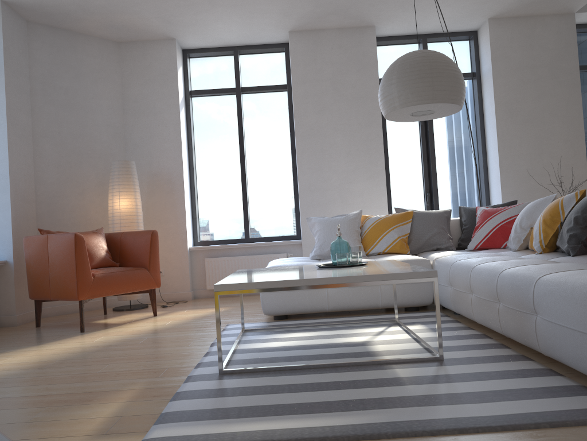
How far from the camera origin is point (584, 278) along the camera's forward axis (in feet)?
6.48

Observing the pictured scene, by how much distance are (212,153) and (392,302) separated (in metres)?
3.28

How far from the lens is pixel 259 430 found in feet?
5.61

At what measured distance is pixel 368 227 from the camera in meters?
4.66

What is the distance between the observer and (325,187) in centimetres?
579

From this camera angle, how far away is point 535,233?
345cm

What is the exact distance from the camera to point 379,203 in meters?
5.79

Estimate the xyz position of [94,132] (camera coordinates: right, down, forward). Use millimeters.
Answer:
(-2182, -964, 5569)

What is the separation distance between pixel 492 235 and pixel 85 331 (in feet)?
11.3

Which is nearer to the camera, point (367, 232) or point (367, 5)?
point (367, 232)

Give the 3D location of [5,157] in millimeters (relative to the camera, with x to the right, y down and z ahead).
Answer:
(-2639, -575, 4657)

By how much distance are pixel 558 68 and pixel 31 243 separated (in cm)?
581

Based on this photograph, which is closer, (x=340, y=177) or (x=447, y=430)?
(x=447, y=430)

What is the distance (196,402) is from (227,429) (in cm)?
35

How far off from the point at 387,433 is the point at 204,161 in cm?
505

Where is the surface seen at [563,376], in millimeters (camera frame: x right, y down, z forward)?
(1113, 642, 2099)

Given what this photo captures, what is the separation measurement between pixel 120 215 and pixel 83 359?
2.39 m

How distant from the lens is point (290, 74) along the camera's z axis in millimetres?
6161

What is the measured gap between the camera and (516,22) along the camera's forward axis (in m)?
5.84

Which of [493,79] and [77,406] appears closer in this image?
[77,406]

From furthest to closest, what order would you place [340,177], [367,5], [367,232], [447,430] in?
1. [340,177]
2. [367,5]
3. [367,232]
4. [447,430]

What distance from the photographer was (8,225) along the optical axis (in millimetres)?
4638

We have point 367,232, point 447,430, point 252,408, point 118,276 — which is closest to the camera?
point 447,430
